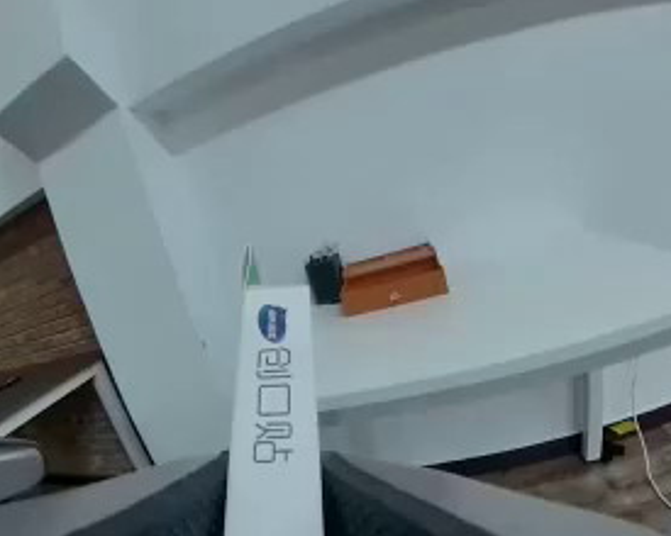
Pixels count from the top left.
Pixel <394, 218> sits 114 cm from the camera.
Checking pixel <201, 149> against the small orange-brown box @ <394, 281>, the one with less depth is the small orange-brown box @ <394, 281>.
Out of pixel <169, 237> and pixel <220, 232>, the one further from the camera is pixel <220, 232>.
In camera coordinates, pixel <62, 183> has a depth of 103 cm.
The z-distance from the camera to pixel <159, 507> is 6 cm.
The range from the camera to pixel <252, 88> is 109 cm.
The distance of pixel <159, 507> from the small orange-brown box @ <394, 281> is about 85 cm.
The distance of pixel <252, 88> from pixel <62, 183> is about 73 cm.
